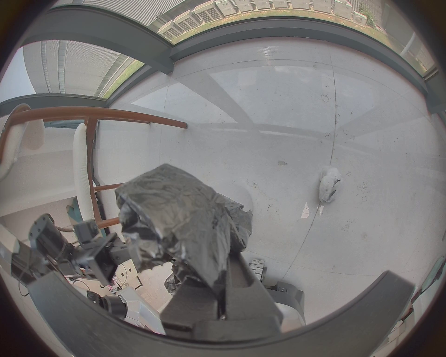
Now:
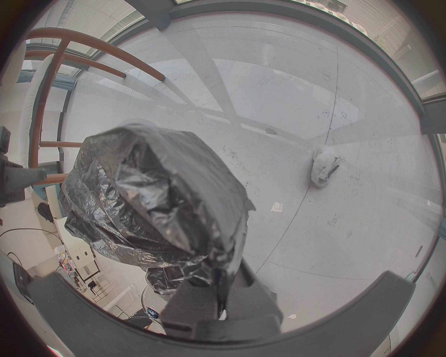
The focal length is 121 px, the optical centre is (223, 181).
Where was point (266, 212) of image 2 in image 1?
[286, 225]
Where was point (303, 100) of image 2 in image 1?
[306, 129]
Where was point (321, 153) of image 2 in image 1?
[326, 175]
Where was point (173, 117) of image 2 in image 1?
[202, 159]
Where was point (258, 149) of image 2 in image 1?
[274, 178]
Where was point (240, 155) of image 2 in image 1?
[260, 185]
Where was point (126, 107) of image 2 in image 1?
[159, 150]
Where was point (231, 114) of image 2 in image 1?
[249, 153]
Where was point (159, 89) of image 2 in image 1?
[184, 135]
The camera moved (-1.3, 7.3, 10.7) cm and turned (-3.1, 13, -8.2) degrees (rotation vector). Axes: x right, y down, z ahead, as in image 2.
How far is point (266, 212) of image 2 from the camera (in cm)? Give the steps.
Same point in image 1: (286, 225)
Lens distortion: too large to triangulate
Depth by eye ≈ 34.0 cm
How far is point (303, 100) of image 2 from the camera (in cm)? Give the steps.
Same point in image 1: (306, 129)
Lens distortion: too large to triangulate
Depth by eye ≈ 25.5 cm
